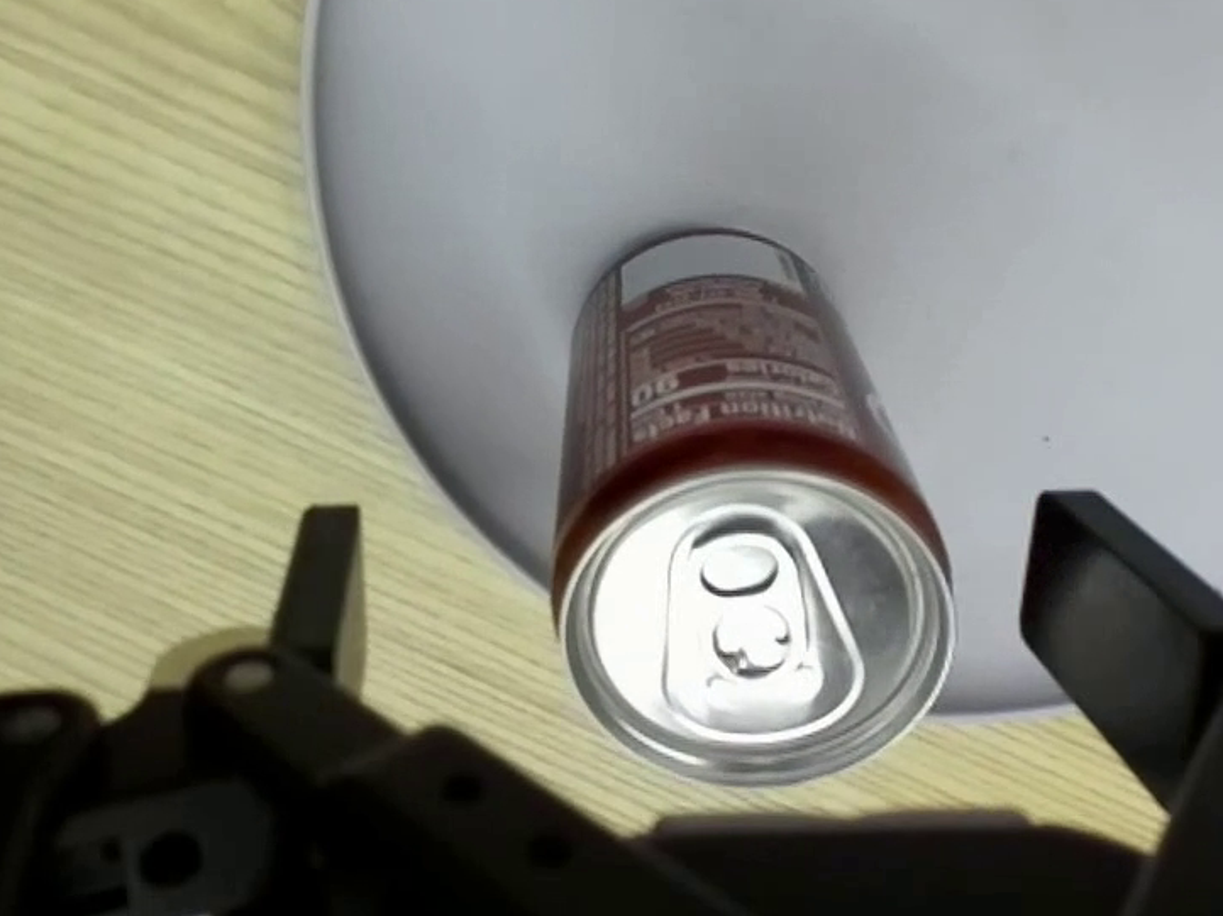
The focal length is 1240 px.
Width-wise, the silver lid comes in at 5.4 centimetres.
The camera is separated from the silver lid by 17.2 centimetres.
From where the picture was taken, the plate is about 23.6 centimetres away.
